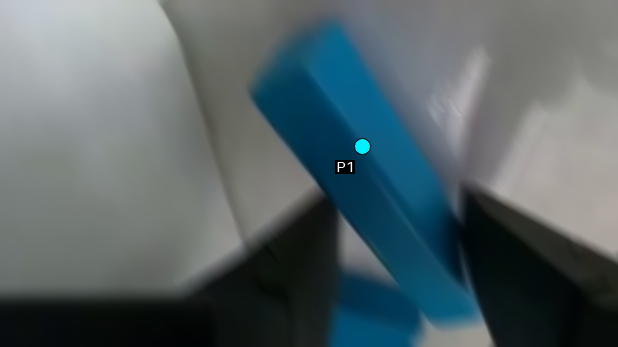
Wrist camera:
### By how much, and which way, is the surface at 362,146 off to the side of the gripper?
Looks like 0.9 cm left.

